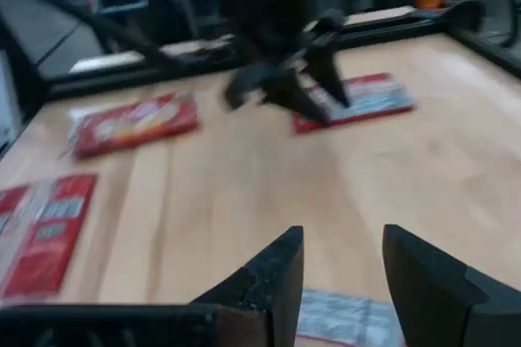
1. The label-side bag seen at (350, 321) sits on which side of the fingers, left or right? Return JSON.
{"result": "right"}
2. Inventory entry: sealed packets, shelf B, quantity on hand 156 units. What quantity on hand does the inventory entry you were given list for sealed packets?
The entry lists 156 units on hand.
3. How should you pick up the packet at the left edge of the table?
Grip it gently by its edges so you don't crush or tear the packaging.
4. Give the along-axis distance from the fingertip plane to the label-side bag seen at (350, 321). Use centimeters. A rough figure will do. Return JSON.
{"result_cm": 8}
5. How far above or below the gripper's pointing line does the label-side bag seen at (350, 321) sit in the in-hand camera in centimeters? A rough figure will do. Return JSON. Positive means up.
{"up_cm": -11}
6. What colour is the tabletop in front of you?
The tabletop is a light wood tan.
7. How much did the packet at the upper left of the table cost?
I can't tell its price from the photo.
